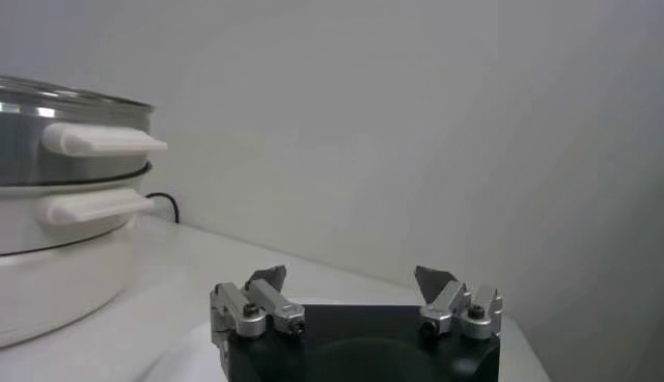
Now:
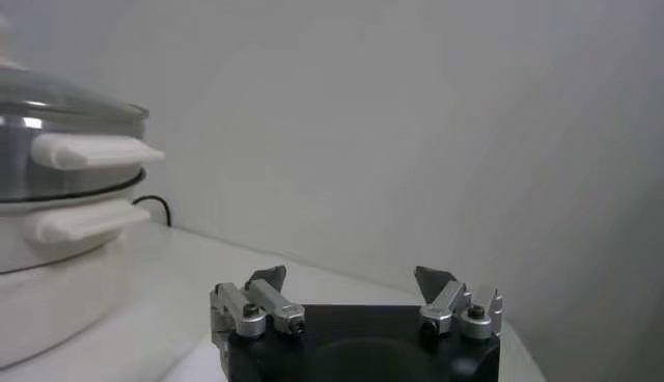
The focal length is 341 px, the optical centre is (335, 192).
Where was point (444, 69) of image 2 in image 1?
[444, 66]
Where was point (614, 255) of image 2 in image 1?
[619, 251]
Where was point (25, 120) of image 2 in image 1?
[39, 110]
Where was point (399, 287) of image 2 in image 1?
[404, 284]
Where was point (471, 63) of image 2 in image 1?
[470, 60]
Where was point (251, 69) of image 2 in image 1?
[256, 69]
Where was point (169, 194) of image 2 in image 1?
[176, 191]
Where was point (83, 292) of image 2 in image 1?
[90, 276]
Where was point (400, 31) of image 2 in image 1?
[401, 30]
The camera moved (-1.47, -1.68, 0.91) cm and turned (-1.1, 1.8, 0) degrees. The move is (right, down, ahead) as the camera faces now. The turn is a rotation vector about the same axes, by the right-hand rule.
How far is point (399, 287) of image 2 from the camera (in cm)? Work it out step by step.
In image 1: (404, 284)
Lens distortion: small
Without the rotation = (404, 284) rotated by (1.1, -1.8, 0) degrees = (393, 276)
Disparity in y = 276 − 287 = -11 px
Pixels from centre = 276 − 192 = 84 px
Depth = (focal length × move down − pixels from centre × move ahead) ÷ disparity = (341 × (-1.68) − 84 × 0.91) ÷ (-11) = (-572.88 − 76.44) ÷ (-11) = -649.32 ÷ (-11) = 59.0 cm
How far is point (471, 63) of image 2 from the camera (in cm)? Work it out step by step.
In image 1: (470, 60)
Lens distortion: small
Without the rotation = (470, 60) rotated by (1.1, -1.8, 0) degrees = (459, 54)
Disparity in x = 459 − 471 = -12 px
Pixels from centre = 459 − 335 = 124 px
Depth = (focal length × move right − pixels from centre × move ahead) ÷ disparity = (341 × (-1.47) − 124 × 0.91) ÷ (-12) = (-501.27 − 112.84) ÷ (-12) = -614.11 ÷ (-12) = 51.2 cm
